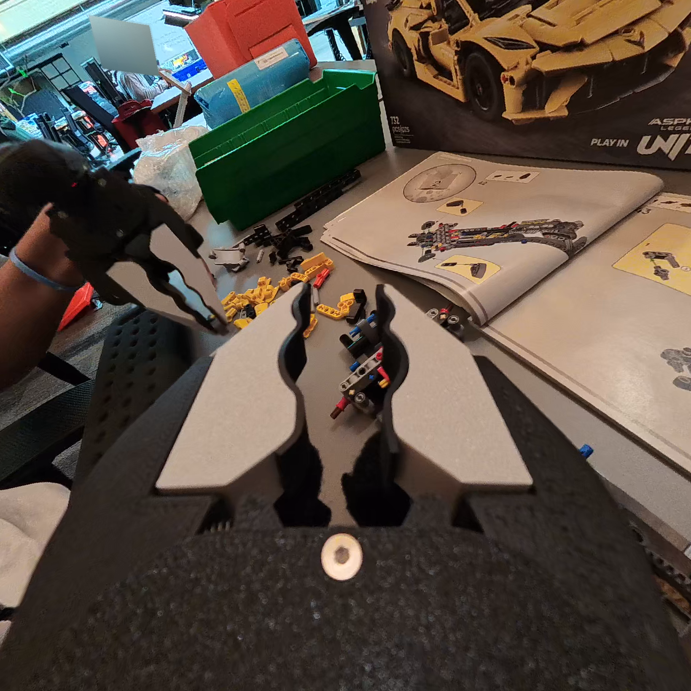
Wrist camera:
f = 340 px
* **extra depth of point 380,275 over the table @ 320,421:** 0.079 m
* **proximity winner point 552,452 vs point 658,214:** point 552,452
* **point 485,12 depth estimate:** 0.293 m
